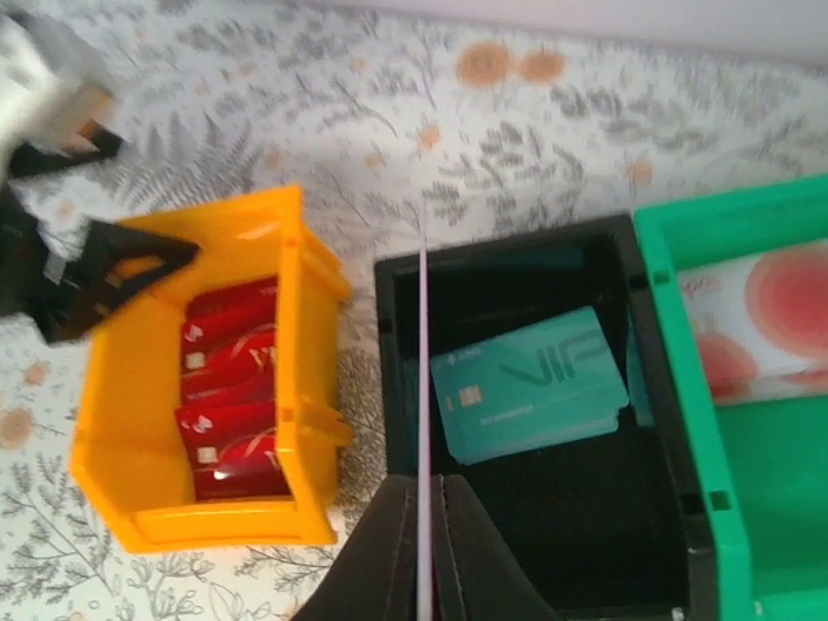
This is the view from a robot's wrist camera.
Question: If the camera had to face away from the black bin @ [591, 500], which way would it rotate, left or right?
Answer: Left.

Question: If the image were mirrored left to right before planning, on which side, left or right, would the black bin @ [591, 500] appear?
Answer: Left.

